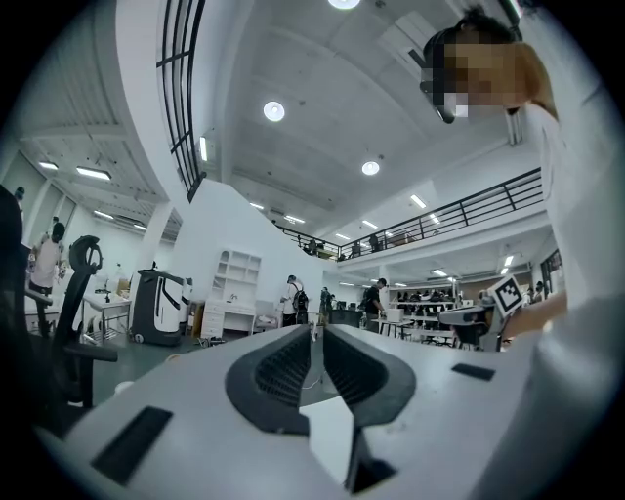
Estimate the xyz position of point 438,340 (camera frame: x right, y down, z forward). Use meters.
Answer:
(3.852, 2.747, 3.256)

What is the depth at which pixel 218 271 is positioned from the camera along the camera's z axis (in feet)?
9.391

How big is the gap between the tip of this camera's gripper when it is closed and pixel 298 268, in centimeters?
392.2

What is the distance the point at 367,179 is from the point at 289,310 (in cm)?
540.5

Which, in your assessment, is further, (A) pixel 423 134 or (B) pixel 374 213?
(B) pixel 374 213

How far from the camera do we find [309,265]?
4.226m

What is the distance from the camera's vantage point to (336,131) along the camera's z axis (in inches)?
149.09

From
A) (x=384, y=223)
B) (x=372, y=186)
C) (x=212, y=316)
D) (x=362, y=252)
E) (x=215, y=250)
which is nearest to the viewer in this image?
(x=212, y=316)

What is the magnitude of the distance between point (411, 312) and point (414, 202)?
4.583 m

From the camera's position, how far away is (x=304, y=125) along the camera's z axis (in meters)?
3.733

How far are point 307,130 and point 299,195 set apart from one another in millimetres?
3226

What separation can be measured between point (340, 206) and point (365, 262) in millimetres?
3532

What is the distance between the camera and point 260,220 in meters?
3.700

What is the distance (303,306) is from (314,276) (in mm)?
1262

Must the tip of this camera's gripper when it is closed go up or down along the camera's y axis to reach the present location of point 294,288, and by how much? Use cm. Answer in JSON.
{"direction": "down", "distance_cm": 83.2}

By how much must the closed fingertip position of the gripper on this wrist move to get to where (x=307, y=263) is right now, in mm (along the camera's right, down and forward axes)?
(-187, 296, 4076)

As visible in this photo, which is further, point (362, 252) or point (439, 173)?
point (362, 252)

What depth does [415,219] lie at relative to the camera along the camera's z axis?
12.651 feet

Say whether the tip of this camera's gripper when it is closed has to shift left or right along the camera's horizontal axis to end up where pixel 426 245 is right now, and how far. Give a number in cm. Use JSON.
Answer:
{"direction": "right", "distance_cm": 293.0}

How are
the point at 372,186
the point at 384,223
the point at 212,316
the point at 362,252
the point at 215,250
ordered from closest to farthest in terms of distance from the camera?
the point at 212,316 → the point at 215,250 → the point at 372,186 → the point at 362,252 → the point at 384,223

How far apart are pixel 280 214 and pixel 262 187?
206.4 cm

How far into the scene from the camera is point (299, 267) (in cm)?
401.4

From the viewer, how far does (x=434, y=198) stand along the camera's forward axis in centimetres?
503.1

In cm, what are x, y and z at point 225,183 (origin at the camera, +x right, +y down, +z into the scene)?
(-378.0, -291.9, 540.9)

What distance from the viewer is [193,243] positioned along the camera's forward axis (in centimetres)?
277.4

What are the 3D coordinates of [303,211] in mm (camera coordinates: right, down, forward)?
(-571, -2233, 8066)

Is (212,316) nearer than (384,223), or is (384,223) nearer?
(212,316)
